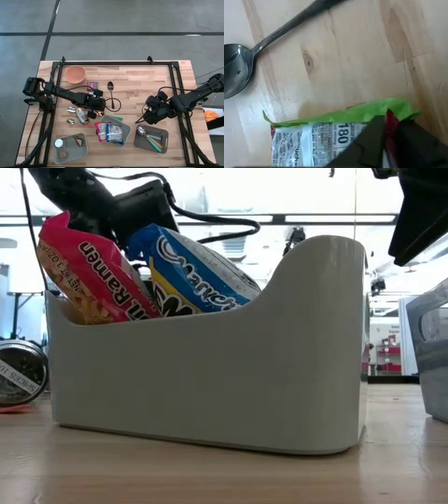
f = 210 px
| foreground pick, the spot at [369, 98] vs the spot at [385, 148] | the spot at [385, 148] |
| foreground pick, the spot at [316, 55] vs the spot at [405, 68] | the spot at [405, 68] |
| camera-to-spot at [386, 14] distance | 11.8 cm |
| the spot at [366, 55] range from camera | 12.7 cm |
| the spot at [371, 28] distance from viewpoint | 12.4 cm |
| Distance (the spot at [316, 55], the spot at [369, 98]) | 4.9 cm |
